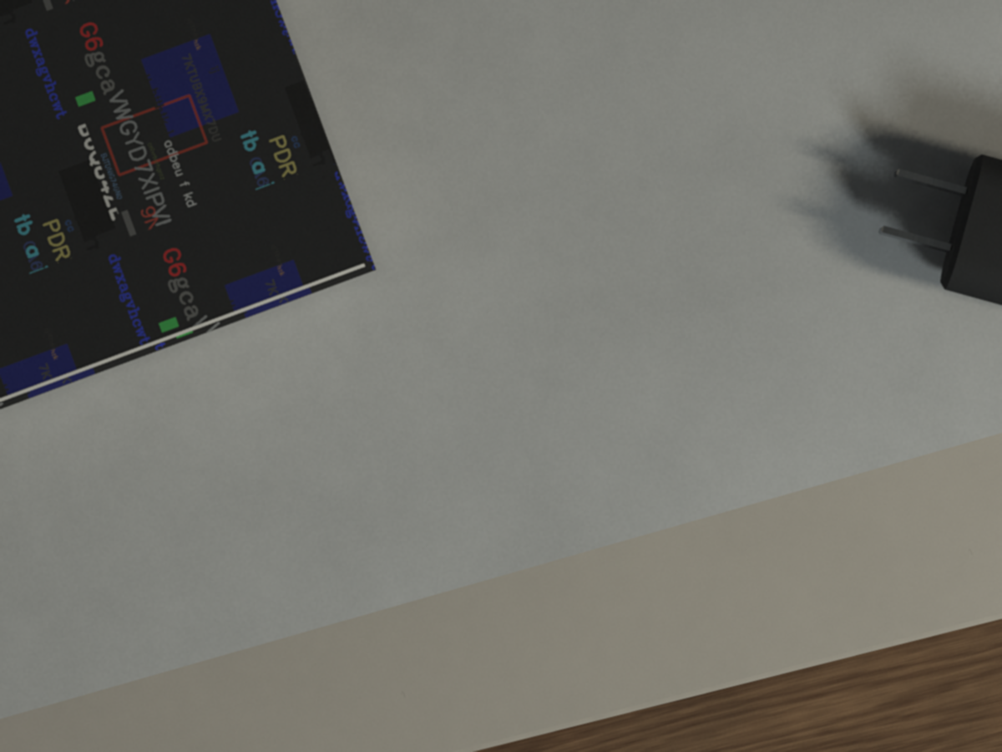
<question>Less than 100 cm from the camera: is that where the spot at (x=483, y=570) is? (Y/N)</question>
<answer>Y</answer>
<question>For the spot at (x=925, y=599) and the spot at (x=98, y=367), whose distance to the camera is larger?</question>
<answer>The spot at (x=925, y=599) sits farther back.</answer>
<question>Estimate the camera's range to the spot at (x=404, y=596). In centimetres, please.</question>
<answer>81.0 cm from the camera.</answer>
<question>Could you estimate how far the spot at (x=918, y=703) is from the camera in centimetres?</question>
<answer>222.8 cm, roughly.</answer>
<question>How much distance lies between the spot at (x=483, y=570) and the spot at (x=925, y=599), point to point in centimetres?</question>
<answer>Just about 57.7 cm.</answer>
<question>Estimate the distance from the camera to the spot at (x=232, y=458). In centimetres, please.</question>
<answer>81.1 cm from the camera.</answer>
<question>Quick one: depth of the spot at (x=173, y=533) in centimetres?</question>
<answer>About 81.0 cm from the camera.</answer>
